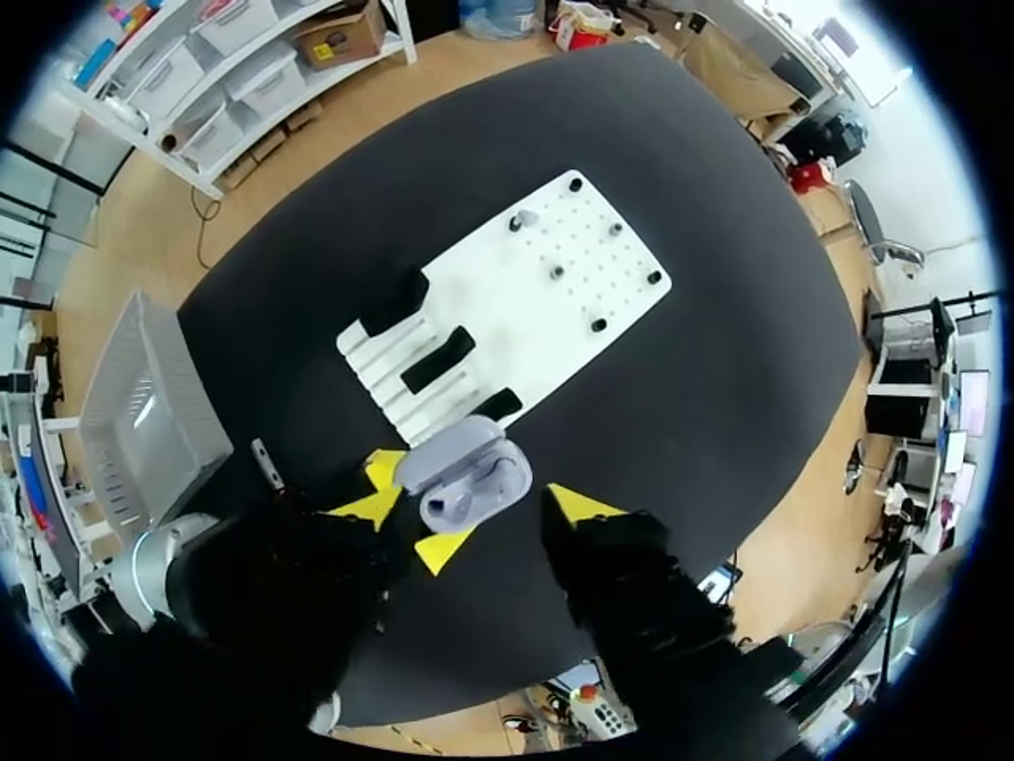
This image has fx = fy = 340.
Would the white board make it through a 350 mm-wide passage? (Y/N)
Y.
Could you estimate how far the white board is from the camera?
Approximately 293 mm.
